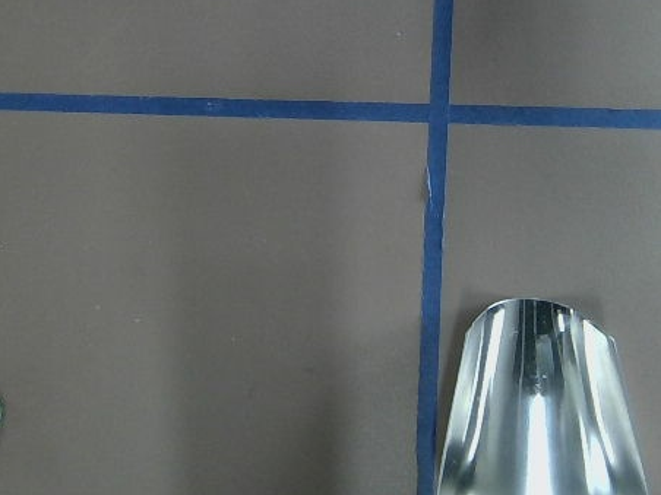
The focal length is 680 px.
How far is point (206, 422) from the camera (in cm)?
36.3
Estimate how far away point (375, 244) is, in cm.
35.5
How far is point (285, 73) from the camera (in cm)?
36.2
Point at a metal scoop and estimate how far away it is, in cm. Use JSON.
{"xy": [540, 444], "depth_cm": 32.1}
